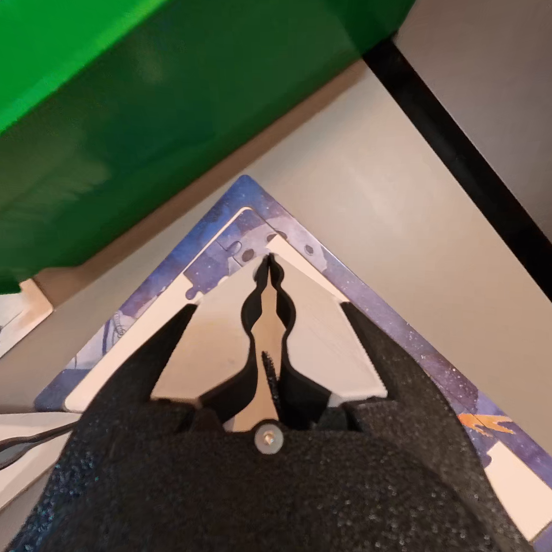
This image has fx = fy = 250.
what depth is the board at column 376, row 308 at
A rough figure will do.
16 cm
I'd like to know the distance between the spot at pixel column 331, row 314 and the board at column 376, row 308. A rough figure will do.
8 cm
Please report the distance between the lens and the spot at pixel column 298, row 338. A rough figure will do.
8 cm
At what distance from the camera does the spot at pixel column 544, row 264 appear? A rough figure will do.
16 cm
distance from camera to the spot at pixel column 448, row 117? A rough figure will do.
16 cm
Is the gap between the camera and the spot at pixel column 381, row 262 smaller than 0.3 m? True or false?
True
